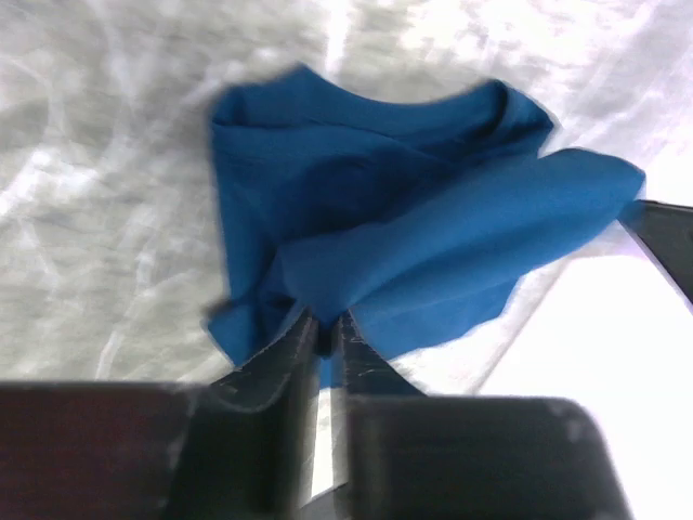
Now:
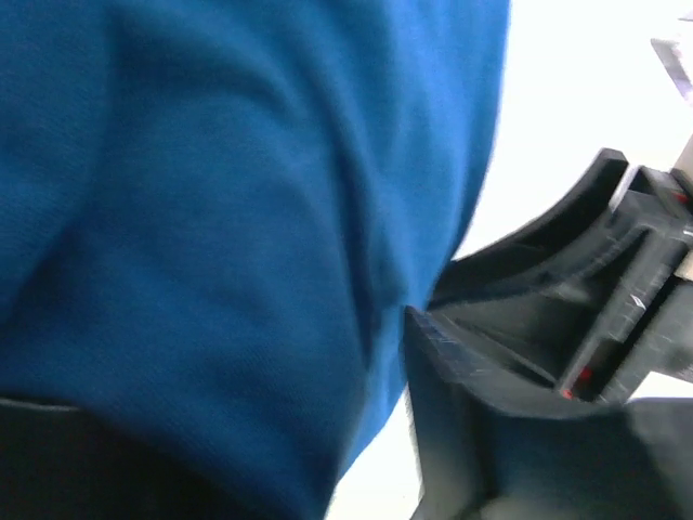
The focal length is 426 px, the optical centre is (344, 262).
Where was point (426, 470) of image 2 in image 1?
on the gripper
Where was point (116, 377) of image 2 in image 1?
on the gripper
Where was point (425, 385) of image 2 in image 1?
on the gripper
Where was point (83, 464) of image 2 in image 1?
on the gripper
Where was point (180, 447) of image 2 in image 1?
on the gripper
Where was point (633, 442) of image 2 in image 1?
on the gripper
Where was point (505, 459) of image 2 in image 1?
on the gripper
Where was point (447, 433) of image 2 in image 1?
on the gripper
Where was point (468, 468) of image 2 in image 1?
on the gripper
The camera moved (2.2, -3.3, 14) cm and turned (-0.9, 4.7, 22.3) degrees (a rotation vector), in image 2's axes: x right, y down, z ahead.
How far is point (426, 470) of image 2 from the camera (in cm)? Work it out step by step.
Match in image 1: it moves with the camera, so can't triangulate
Estimated depth ~ 9.7 cm
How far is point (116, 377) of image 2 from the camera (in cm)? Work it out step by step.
Match in image 1: it moves with the camera, so can't triangulate
Estimated depth ~ 8.0 cm
